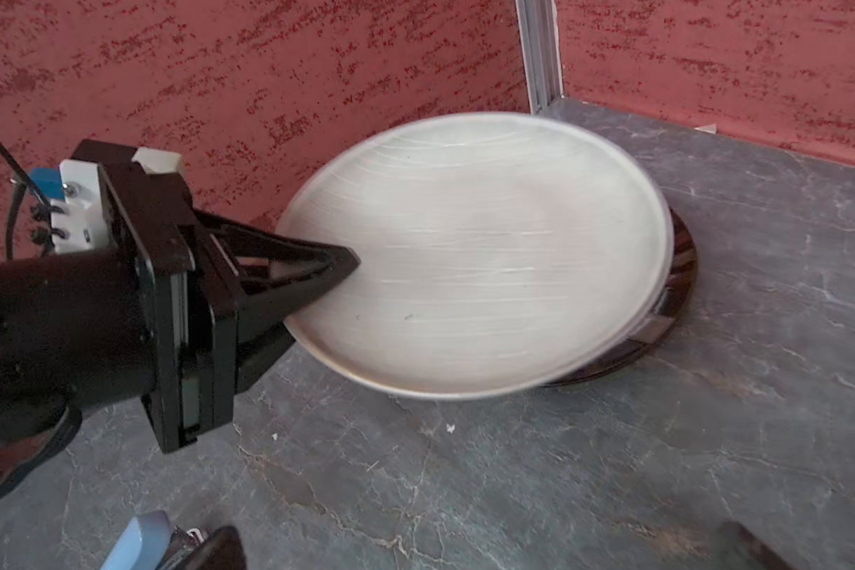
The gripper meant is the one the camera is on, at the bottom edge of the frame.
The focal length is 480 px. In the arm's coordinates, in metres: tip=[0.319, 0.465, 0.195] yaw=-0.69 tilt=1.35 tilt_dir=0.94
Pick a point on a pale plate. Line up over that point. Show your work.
Pale plate: at (502, 222)
Going straight down, the gripper lands: below the picture
Offset right in the picture ~ 0.009 m
Offset up in the picture ~ 0.193 m
Picture right, in the arm's axes = (cos(yaw), sin(yaw)) = (cos(-0.69), sin(-0.69)) = (0.771, -0.637)
Picture up, in the arm's axes = (-sin(yaw), cos(yaw)) = (0.637, 0.771)
Move = offset right * picture right + offset up * picture up = 0.009 * (0.771, -0.637) + 0.193 * (0.637, 0.771) = (0.130, 0.143) m
Target = tip + move = (0.319, 0.465) + (0.130, 0.143) = (0.449, 0.608) m
Length of the move = sqrt(0.130**2 + 0.143**2) = 0.193 m
Lined up before moving (within 0.02 m)? 0.193 >= 0.02, so no
